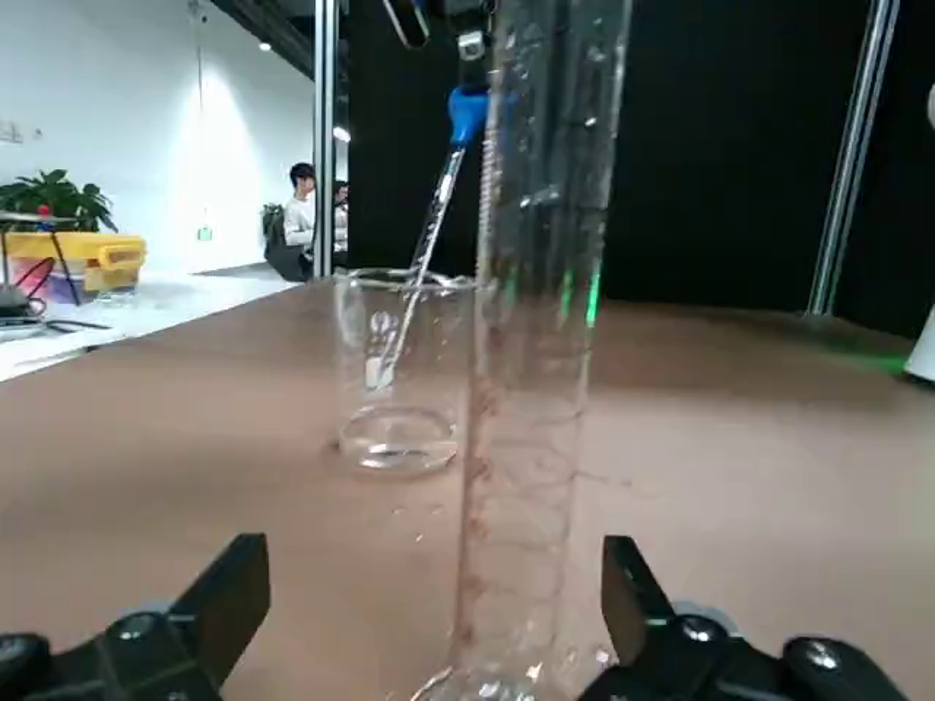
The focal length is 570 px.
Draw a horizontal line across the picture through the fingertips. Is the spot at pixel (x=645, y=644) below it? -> yes
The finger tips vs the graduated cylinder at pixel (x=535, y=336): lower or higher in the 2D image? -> lower
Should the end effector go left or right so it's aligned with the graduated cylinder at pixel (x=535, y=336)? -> right
